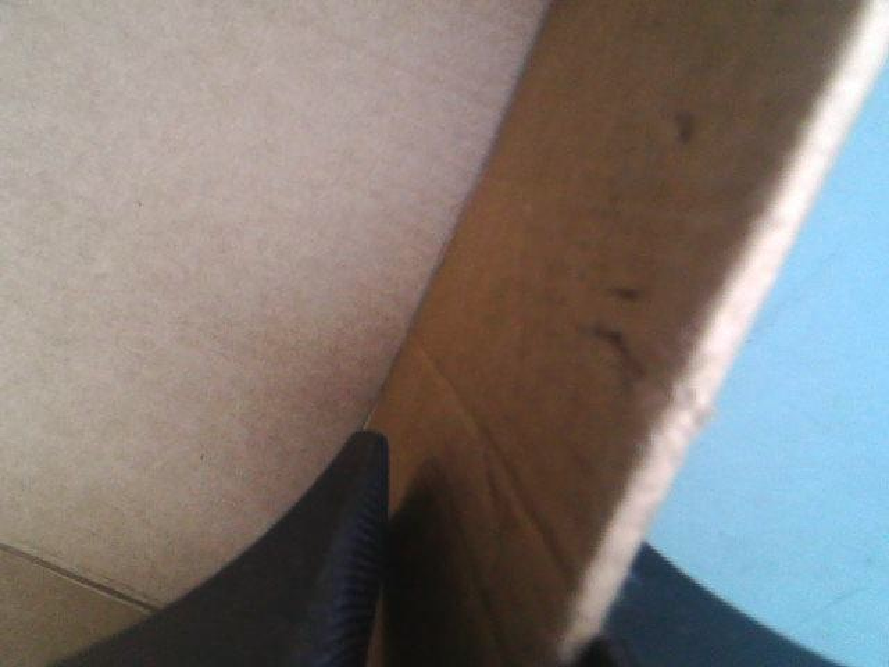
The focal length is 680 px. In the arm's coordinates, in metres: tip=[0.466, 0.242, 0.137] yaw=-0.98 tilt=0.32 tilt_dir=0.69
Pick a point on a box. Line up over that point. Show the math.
Box: pixel (500, 502)
Where the gripper would land: (450, 481)
Gap right in the picture: about 0.006 m
Gap up in the picture: about 0.009 m (measured parallel to the ground, though from here the point appears below the landing spot)
Picture right, in the arm's axes = (cos(yaw), sin(yaw)) = (cos(-0.98), sin(-0.98)) = (0.557, -0.830)
Picture up, in the arm's axes = (-sin(yaw), cos(yaw)) = (0.830, 0.557)
Move = gap right * picture right + gap up * picture up = 0.006 * (0.557, -0.830) + 0.009 * (0.830, 0.557) = (0.011, 0.000) m
New position = tip + move = (0.466, 0.242) + (0.011, 0.000) = (0.477, 0.242) m
Length of the move = sqrt(0.011^2 + 0.000^2) = 0.011 m
Lined up already (within 0.02 m)? 0.011 < 0.02, so yes
